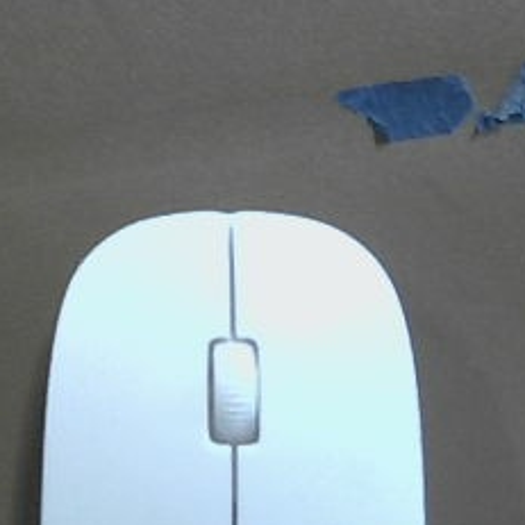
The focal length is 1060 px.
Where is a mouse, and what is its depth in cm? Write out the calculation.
Pixel: (235, 455)
Endpoints: (42, 475), (421, 475)
Size in pixels = 421 - 42 = 379 px
Real size ≈ 5.6 cm
Depth = focal length * real size / size in pixels = 1060 * 5.6 / 379 = 15.7 cm
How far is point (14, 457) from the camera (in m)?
0.18
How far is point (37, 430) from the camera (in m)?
0.18
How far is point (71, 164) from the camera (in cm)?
17.9
